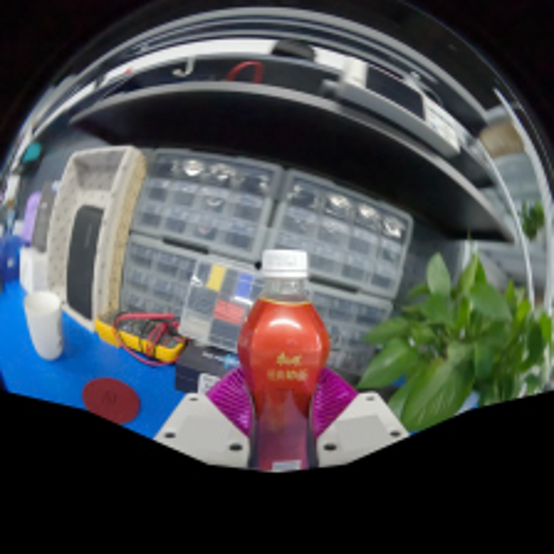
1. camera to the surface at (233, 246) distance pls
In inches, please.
The depth of the surface at (233, 246) is 14.8 inches.
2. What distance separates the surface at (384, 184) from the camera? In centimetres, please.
The surface at (384, 184) lies at roughly 41.2 centimetres from the camera.
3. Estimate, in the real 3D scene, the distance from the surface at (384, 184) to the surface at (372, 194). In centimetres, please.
A string stretched from the surface at (384, 184) to the surface at (372, 194) would measure 9.0 centimetres.
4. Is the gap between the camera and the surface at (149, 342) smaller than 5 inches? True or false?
false
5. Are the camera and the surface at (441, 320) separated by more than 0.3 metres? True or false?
false
